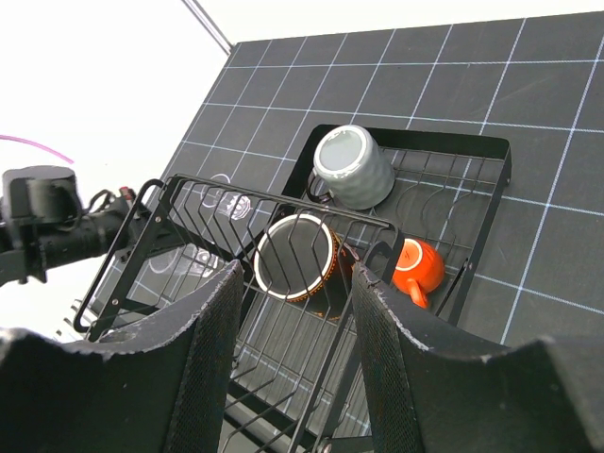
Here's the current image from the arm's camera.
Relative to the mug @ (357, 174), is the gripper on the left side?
yes
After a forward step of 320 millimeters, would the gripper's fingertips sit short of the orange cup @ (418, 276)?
no
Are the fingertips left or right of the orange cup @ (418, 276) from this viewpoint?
left
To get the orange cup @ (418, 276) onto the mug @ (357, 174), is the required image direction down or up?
up
